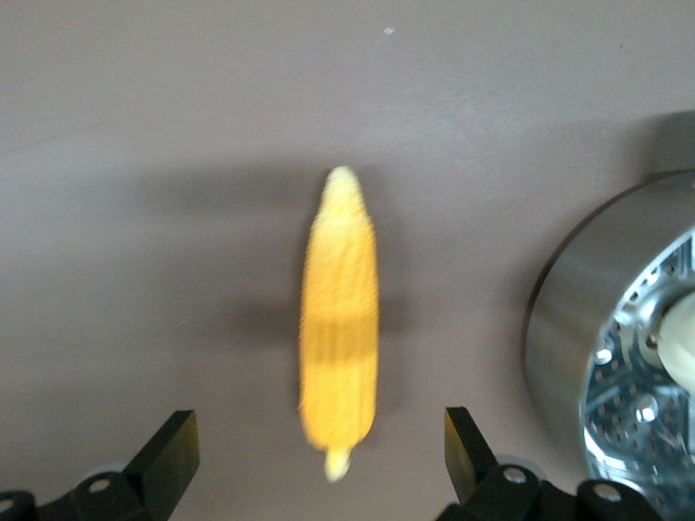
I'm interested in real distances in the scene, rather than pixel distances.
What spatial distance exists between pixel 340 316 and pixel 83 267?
0.180 meters

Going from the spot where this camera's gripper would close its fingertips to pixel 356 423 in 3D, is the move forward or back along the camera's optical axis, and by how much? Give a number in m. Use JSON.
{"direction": "forward", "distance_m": 0.101}

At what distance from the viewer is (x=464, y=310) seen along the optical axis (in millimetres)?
285

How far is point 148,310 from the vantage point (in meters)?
0.288

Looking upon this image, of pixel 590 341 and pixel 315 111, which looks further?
pixel 315 111

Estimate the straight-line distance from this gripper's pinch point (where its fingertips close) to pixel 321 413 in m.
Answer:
0.103

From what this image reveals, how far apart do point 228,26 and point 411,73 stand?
0.367 feet

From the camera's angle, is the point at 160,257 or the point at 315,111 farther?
the point at 160,257

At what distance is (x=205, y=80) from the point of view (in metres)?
0.254

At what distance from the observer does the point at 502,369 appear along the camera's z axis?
11.60 inches

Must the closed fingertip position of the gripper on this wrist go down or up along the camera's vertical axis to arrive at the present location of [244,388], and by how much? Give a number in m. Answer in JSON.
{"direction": "down", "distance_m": 0.030}

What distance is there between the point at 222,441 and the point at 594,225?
295mm

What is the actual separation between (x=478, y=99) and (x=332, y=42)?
0.094m

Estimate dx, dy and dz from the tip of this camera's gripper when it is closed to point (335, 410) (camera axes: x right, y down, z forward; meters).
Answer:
(0.001, 0.032, 0.096)

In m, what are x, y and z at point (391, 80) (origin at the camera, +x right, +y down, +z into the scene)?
(0.025, -0.110, 0.253)

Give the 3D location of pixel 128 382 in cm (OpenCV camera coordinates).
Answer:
(-15.9, 8.7, 30.0)

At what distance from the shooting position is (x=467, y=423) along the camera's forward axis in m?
0.133

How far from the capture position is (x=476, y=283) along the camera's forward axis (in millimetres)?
281

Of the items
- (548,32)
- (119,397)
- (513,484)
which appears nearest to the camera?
(513,484)

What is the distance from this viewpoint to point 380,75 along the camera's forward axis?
252 mm

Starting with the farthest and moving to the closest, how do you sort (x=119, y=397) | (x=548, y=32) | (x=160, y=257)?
(x=119, y=397), (x=160, y=257), (x=548, y=32)

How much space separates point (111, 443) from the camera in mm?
312

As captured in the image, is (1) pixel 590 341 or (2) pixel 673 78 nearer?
(1) pixel 590 341

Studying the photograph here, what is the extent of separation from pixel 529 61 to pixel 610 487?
236mm

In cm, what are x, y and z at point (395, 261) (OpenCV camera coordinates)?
(3.0, -0.1, 27.8)

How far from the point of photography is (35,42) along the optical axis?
0.250 meters

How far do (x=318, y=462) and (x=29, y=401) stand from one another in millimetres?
217
